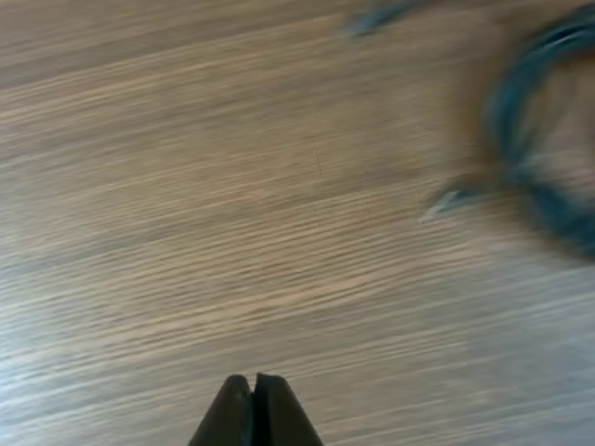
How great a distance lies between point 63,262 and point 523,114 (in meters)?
0.25

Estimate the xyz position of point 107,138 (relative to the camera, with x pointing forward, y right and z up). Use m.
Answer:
(0.261, -0.098, 0.044)

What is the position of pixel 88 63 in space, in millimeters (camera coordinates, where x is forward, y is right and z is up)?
(269, -113, 86)

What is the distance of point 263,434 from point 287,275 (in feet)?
0.58

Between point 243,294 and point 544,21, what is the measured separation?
0.22 meters

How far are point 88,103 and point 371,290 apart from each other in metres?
0.17

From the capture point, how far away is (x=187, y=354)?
24.0cm

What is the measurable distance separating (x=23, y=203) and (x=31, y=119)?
0.05 m

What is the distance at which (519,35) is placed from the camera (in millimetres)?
287

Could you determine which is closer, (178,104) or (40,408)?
(40,408)

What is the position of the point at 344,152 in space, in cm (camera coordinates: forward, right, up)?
(26.6, 2.3, 3.6)

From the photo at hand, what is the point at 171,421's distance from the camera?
0.23 metres

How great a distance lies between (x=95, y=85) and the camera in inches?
10.51

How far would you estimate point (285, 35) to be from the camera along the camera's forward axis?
0.916 feet

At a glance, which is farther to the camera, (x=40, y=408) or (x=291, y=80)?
(x=291, y=80)

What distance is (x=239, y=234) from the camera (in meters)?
0.25

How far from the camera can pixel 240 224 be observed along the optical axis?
0.26 metres

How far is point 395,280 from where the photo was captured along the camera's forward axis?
0.25m

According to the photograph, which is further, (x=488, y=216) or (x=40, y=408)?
(x=488, y=216)

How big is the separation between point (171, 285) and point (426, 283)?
12.2 centimetres

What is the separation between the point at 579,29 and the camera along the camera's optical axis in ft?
0.95
